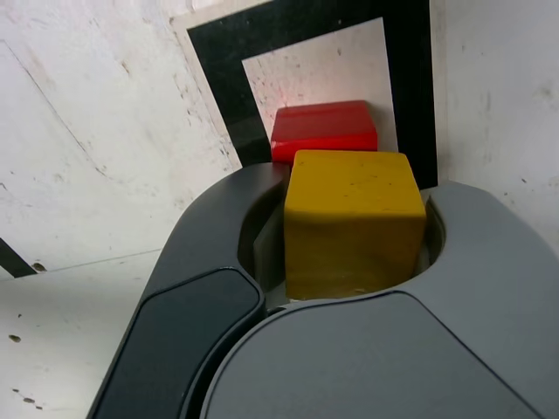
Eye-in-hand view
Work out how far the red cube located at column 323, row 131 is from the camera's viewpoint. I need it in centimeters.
13.3
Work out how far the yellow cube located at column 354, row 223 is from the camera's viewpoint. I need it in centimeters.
9.6
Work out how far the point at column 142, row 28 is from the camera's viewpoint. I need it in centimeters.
14.3
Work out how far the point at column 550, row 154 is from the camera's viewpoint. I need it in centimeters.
16.8
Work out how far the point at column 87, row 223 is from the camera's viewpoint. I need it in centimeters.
20.8
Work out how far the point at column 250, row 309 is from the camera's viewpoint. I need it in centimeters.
6.7
